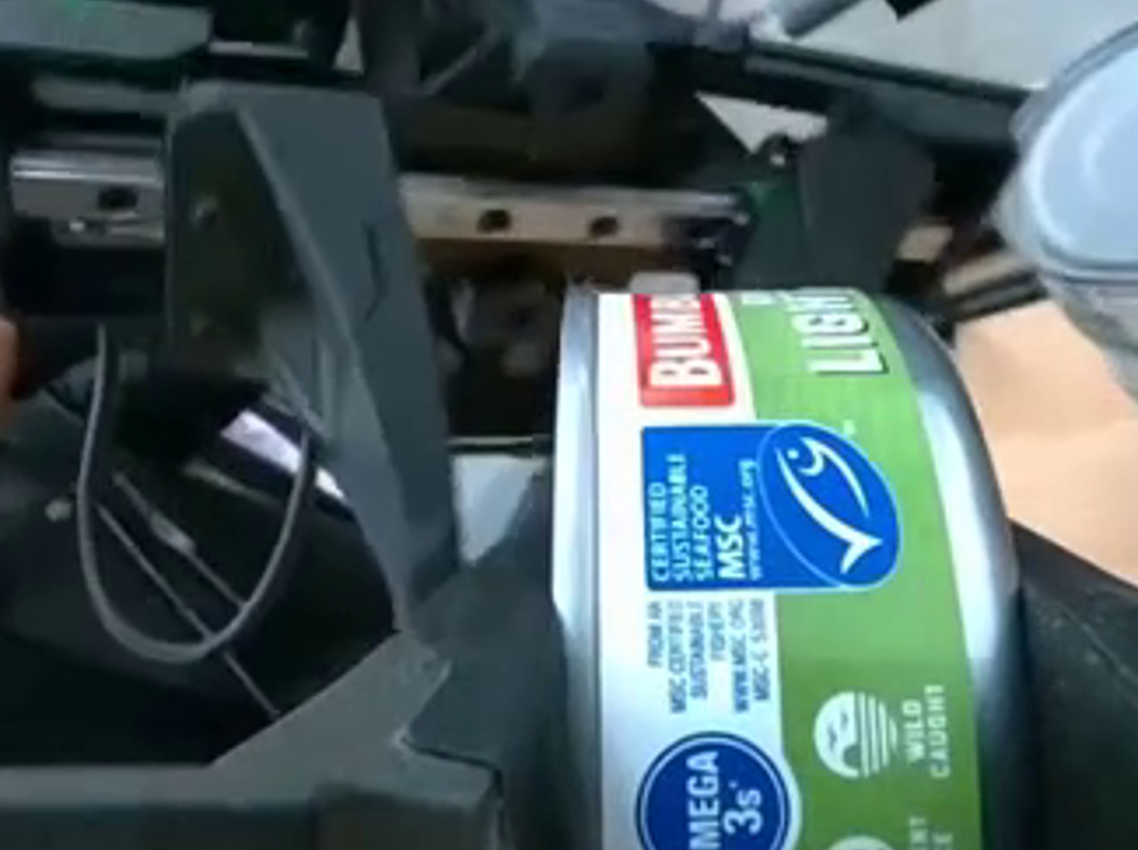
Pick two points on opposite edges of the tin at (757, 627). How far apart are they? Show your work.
Real size ≈ 3.0 cm
Endpoints: (593, 627), (1003, 627)
Apparent size = 1003 − 593 = 410 px
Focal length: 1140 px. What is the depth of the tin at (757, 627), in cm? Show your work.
Distance = focal length × real size / apparent size = 1140 × 3.0 / 410 = 8.3 cm
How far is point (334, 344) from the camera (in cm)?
15.2
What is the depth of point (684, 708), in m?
0.08
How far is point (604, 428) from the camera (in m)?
0.09
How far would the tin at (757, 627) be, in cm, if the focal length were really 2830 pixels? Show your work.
Distance = focal length × real size / apparent size = 2830 × 3.0 / 410 = 20.7 cm
